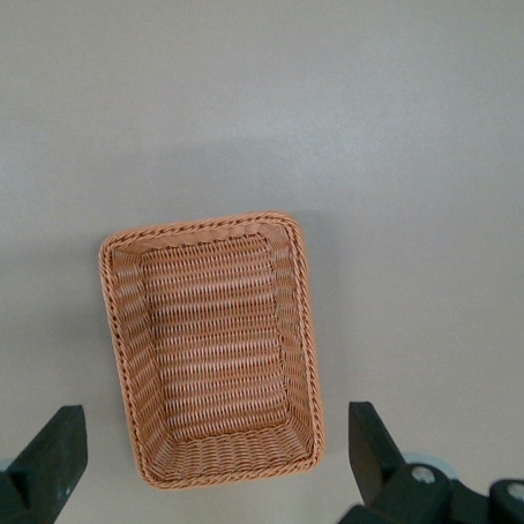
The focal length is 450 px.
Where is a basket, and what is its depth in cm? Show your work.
Position in the image: (125, 351)
Endpoints: (197, 222), (230, 480)
Span in the image = √((230 − 197)² + (480 − 222)²) = 260 px
Actual span ≈ 32.2 cm
Depth = focal length × actual span / span in the image = 450 × 32.2 / 260 = 55.7 cm
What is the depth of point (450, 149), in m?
0.572
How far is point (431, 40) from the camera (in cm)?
55.3
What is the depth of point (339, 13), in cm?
54.7
